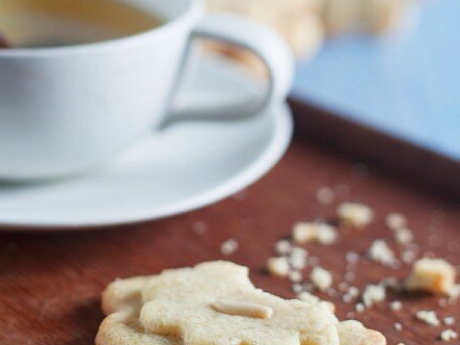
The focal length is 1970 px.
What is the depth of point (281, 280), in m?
0.492
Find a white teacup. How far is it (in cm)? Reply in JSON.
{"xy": [34, 81], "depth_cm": 49.2}
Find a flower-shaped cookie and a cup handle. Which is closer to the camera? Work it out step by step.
Flower-shaped cookie: pixel (228, 339), depth ≈ 45.1 cm
Cup handle: pixel (254, 47), depth ≈ 52.4 cm
Comparison: 45.1 < 52.4
Closer to the camera: flower-shaped cookie
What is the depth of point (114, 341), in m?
0.454
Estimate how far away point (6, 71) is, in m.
0.489
